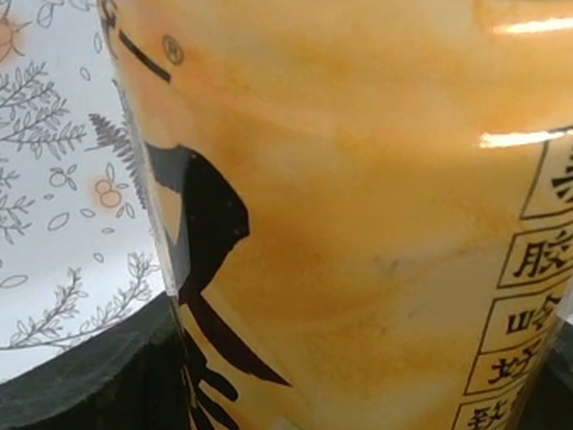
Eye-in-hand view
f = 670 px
Question: Pixel (19, 145) vs the glossy orange bottle at (388, 211): is the first one farther from the camera?
Answer: yes

Question: Find the depth of pixel (279, 211).
Answer: roughly 6.2 centimetres

Question: What's the range from the camera to pixel (497, 339)?
Answer: roughly 7.4 centimetres

Question: From this vantage point, how far off is pixel (424, 271)?
Answer: roughly 6.5 centimetres

Question: farther from camera: pixel (65, 24) or pixel (89, 418)?
Answer: pixel (65, 24)

